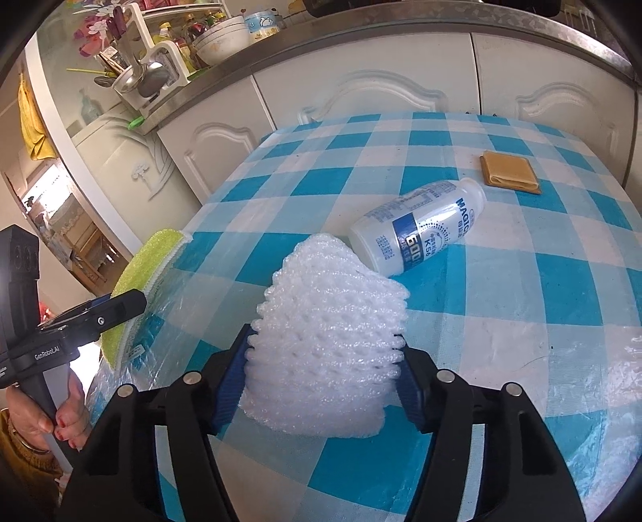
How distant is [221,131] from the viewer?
509 mm

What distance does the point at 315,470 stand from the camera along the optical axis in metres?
0.09

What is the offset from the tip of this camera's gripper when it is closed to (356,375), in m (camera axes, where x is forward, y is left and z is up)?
(-0.038, -0.012, -0.007)

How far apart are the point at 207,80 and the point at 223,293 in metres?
0.49

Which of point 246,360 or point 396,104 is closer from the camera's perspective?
point 246,360

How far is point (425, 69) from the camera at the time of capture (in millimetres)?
285

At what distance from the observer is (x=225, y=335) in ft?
0.53

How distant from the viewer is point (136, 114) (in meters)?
0.51

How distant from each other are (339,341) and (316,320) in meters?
0.01

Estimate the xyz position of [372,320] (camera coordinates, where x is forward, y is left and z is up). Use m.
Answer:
(0.103, -0.021, -0.023)

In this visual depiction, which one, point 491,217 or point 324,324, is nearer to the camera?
point 324,324

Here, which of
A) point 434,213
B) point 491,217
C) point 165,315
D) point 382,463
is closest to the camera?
point 382,463

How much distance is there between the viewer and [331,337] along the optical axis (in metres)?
0.10

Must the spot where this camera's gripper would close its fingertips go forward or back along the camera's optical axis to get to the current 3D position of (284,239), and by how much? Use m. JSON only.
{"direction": "forward", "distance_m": 0.082}

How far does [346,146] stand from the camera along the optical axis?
12.10 inches

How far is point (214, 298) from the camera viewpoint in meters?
0.19

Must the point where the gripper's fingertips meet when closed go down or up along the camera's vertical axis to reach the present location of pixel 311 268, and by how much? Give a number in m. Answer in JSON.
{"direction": "up", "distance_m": 0.036}

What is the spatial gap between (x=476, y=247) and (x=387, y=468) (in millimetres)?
147

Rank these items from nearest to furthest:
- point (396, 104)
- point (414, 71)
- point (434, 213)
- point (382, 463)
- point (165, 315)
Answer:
1. point (382, 463)
2. point (434, 213)
3. point (165, 315)
4. point (414, 71)
5. point (396, 104)

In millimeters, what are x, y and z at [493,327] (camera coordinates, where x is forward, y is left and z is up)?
(112, -97, -35)

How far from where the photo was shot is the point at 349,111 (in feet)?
1.30

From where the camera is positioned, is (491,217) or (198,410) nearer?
(198,410)

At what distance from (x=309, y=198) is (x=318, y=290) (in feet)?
0.51

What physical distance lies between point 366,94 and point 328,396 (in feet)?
1.49

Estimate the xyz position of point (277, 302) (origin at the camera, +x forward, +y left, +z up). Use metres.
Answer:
(0.108, 0.020, -0.016)

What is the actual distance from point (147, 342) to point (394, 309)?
213 millimetres

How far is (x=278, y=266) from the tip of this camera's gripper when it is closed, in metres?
0.08
